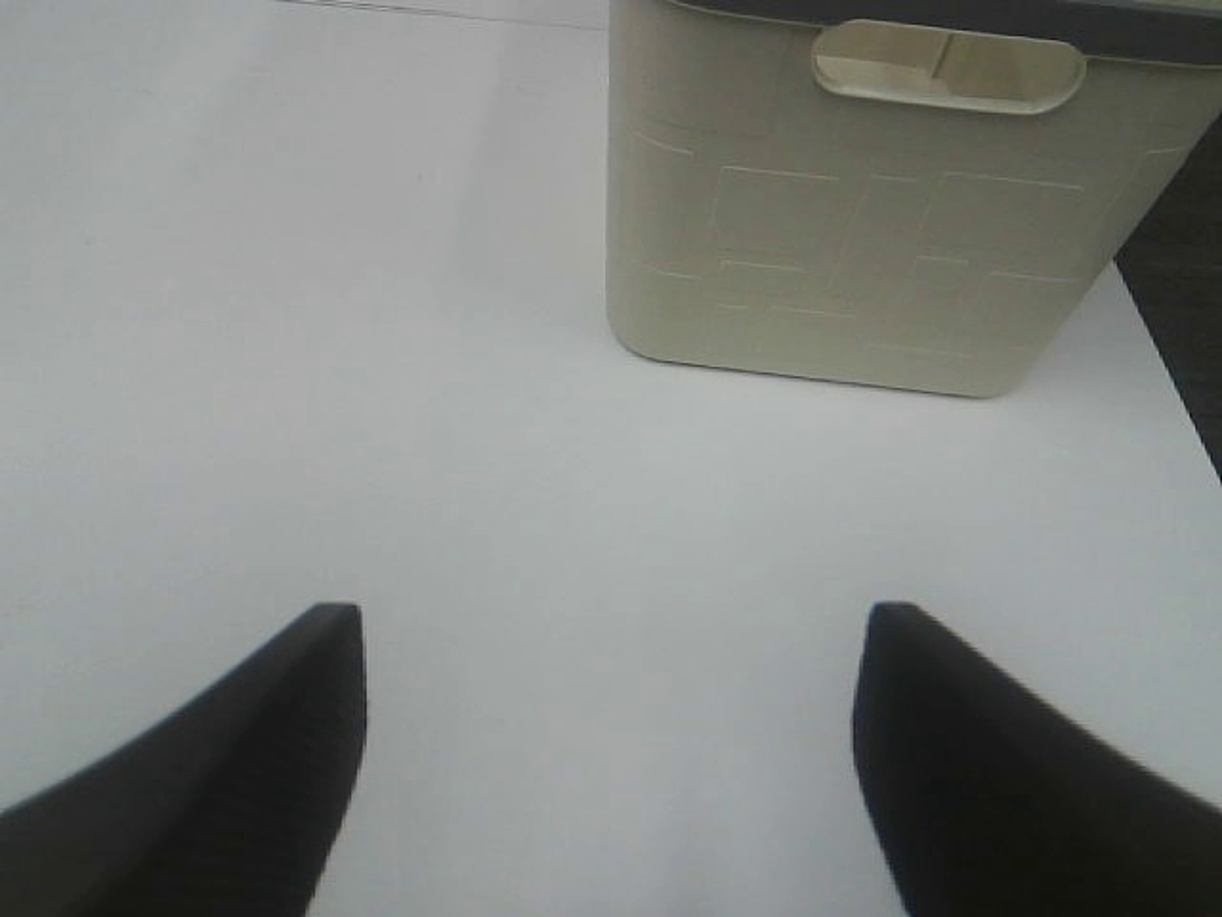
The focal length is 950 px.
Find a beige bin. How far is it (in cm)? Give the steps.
Position in the image: (867, 213)
Endpoints: (608, 199), (1156, 199)
Span in the image = 1156 - 608 = 548 px
Physical span: about 21.0 cm
Distance = focal length * physical span / span in the image = 950 * 21.0 / 548 = 36.4 cm
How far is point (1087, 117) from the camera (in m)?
0.330
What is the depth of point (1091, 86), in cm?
32.1
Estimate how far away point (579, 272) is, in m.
0.515
